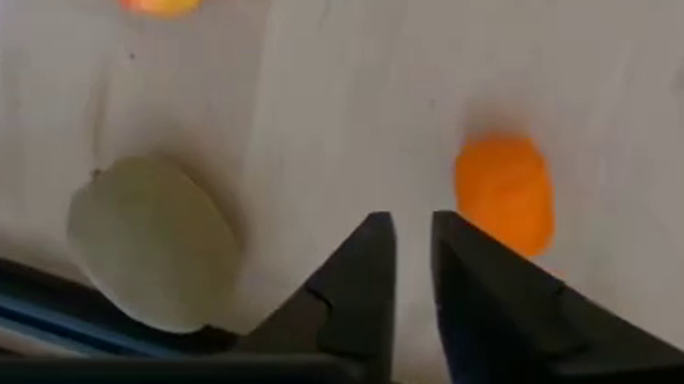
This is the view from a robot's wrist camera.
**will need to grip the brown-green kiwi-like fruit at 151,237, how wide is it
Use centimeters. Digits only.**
6.9

